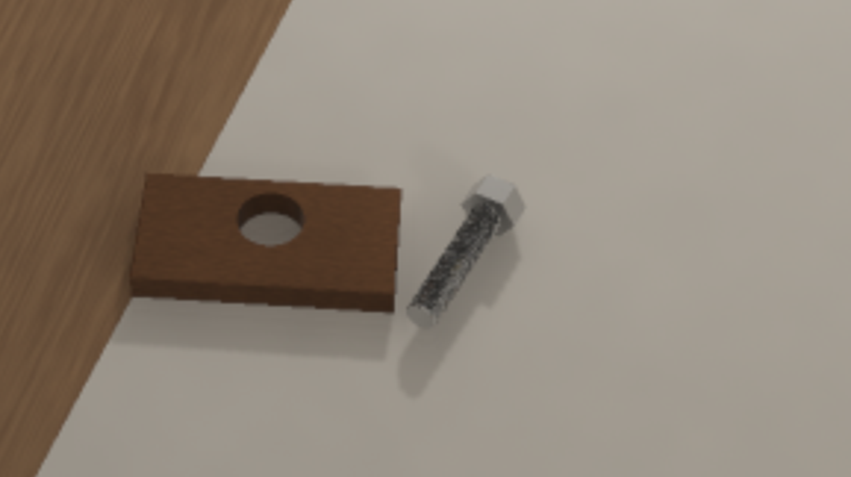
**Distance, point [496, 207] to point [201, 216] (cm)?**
8.9 cm

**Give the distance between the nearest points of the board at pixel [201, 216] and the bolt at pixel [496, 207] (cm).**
0.5 cm

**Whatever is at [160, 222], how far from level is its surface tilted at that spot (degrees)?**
0 deg

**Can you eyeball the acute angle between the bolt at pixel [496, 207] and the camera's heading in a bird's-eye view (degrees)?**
23 deg

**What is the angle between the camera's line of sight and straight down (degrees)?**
39 deg

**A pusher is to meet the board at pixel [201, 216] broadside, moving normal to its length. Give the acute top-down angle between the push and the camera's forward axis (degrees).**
2 deg

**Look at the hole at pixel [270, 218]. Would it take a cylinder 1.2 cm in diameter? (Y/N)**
Y

